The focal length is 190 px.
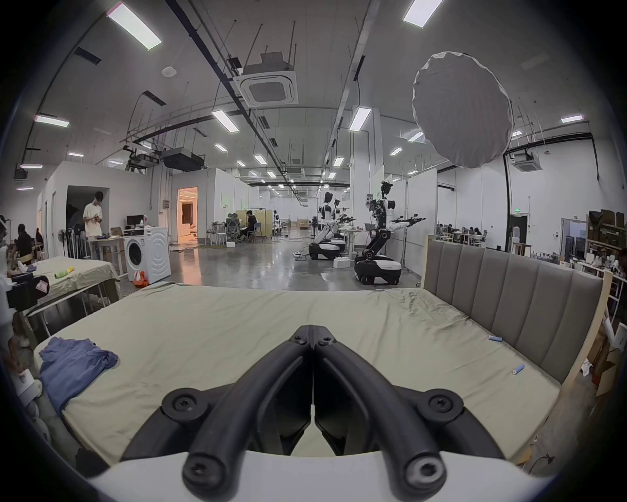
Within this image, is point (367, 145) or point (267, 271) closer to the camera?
point (267, 271)

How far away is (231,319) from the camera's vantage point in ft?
2.414

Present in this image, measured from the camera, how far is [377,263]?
2.537 metres

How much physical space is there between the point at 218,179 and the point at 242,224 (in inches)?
84.10

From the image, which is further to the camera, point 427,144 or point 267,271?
point 427,144

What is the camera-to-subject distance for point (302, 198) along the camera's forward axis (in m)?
7.914

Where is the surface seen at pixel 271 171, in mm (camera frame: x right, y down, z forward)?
(-1941, -3708, 7987)

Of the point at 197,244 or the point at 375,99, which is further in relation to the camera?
the point at 197,244

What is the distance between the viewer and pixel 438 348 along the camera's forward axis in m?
0.514

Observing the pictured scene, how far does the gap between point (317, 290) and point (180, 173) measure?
307.45 inches

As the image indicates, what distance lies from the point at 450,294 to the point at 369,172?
597.0 cm

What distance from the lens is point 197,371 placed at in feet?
1.314

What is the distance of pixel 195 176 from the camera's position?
624.9cm

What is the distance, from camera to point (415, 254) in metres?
2.974

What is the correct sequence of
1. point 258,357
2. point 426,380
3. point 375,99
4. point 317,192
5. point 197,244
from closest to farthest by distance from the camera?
1. point 426,380
2. point 258,357
3. point 375,99
4. point 197,244
5. point 317,192

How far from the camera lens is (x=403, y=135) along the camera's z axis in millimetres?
6397

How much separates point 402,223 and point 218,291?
237.1cm

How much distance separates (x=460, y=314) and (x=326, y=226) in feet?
11.884

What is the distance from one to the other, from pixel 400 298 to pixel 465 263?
42.8 centimetres

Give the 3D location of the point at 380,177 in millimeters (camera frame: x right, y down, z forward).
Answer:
(1424, -1562, 3581)

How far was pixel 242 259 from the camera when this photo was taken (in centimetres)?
426.1

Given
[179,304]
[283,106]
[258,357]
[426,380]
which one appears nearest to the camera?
[426,380]

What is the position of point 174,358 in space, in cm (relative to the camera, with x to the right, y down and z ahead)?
(-44.6, 34.5, 42.1)
